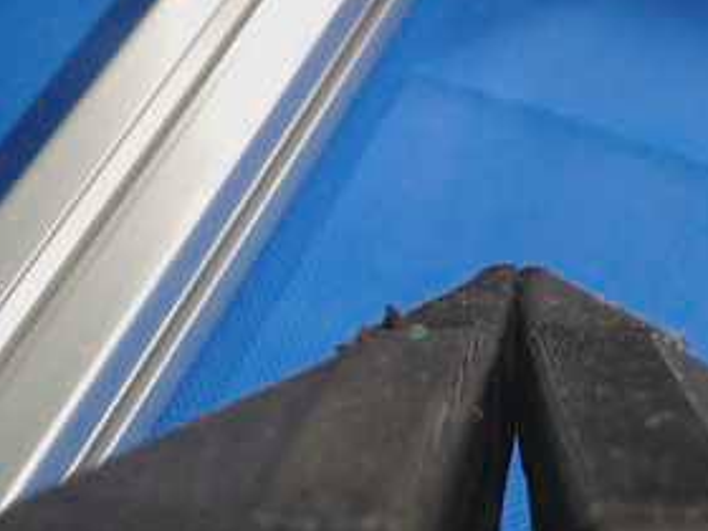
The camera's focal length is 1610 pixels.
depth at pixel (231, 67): 28.2 centimeters
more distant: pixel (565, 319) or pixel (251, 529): Pixel (565, 319)
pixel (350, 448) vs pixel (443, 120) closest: Pixel (350, 448)
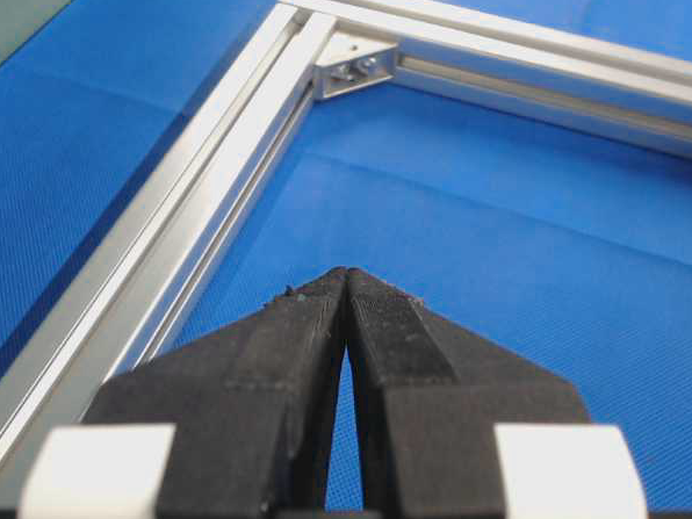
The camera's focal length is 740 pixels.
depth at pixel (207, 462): 6.7 centimeters
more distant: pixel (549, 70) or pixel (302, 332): Pixel (549, 70)
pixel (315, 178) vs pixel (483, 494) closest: Pixel (483, 494)
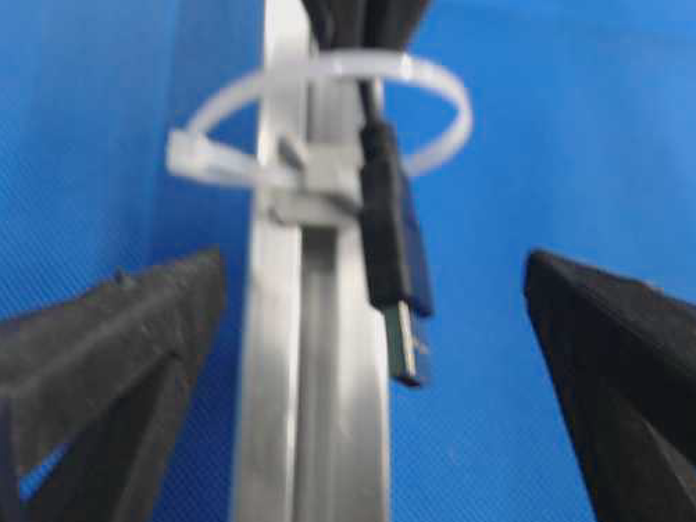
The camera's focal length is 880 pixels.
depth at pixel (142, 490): 12.4 centimeters
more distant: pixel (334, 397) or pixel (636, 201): Pixel (636, 201)
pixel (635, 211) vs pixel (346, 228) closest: Pixel (346, 228)
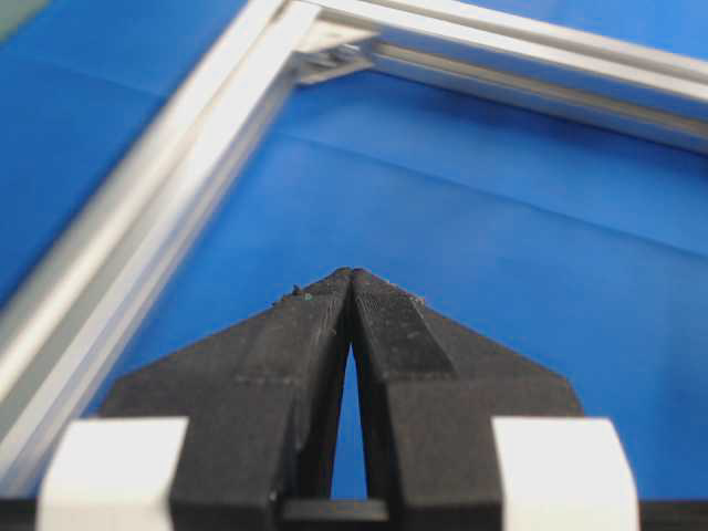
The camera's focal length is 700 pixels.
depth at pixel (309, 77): 33.4 centimeters
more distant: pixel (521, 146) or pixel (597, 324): Pixel (521, 146)
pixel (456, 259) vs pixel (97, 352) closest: Pixel (97, 352)
